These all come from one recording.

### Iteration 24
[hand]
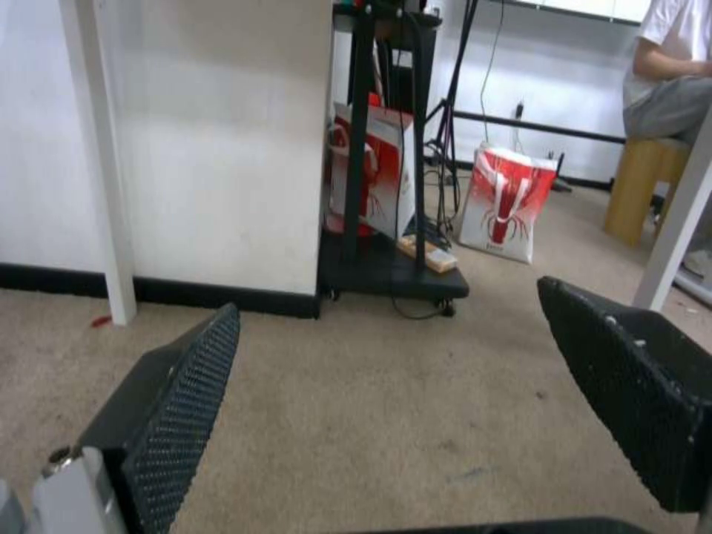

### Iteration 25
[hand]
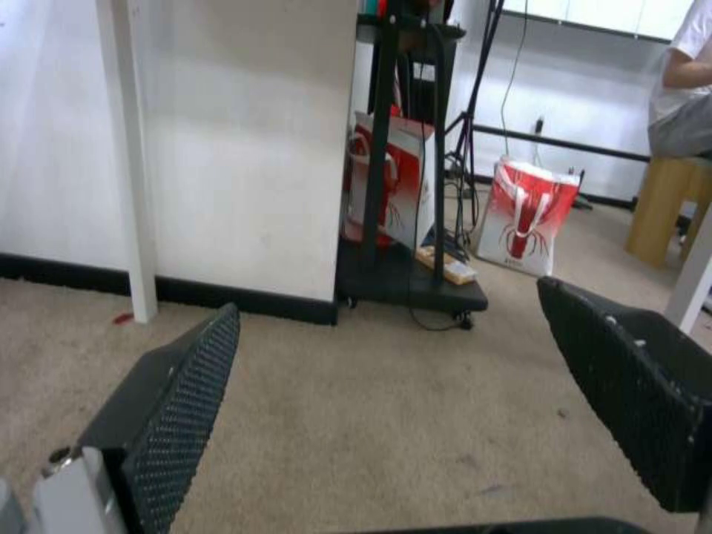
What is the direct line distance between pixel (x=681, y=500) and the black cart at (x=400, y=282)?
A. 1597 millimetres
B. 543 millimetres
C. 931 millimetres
C
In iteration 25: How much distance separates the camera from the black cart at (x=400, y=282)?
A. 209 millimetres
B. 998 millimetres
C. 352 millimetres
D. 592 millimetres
B
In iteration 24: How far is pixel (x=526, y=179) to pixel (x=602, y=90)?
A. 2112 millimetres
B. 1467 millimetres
A
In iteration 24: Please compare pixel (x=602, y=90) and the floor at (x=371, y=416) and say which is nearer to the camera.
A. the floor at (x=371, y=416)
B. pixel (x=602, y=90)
A
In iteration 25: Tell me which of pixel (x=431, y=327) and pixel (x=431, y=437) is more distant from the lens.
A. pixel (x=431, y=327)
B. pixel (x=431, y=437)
A
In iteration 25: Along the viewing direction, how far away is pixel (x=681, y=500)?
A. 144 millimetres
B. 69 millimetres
B
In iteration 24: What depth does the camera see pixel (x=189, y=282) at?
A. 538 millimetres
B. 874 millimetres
B
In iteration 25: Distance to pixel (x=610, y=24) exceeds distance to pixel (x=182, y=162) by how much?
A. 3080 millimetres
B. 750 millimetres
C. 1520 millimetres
C
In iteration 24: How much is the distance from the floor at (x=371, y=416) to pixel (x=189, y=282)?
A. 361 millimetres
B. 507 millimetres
B
